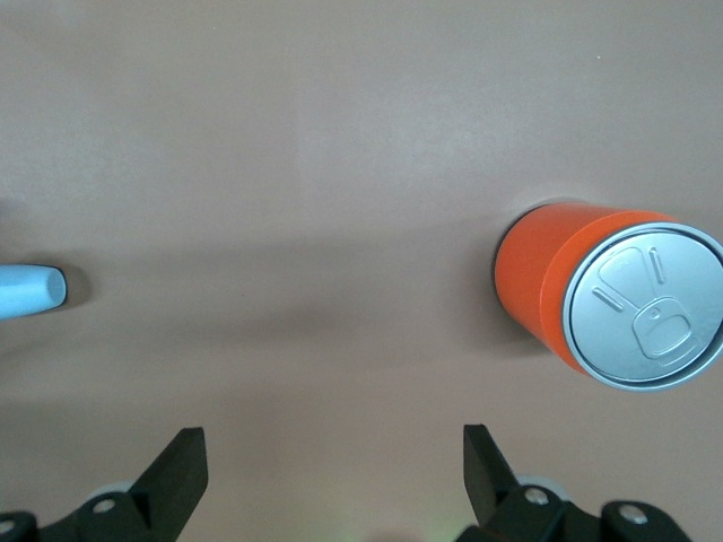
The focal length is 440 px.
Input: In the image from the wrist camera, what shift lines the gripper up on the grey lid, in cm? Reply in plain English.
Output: The end effector points straight at the grey lid after shifting 27.6 cm right and 0.7 cm up.
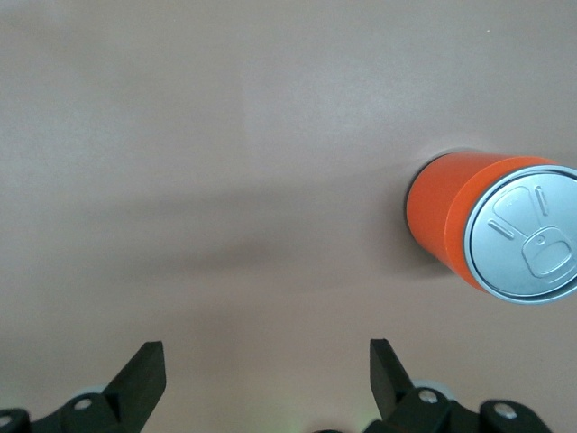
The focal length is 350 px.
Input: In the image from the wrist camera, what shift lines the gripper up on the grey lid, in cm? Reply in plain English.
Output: The end effector points straight at the grey lid after shifting 27.7 cm right and 2.4 cm up.
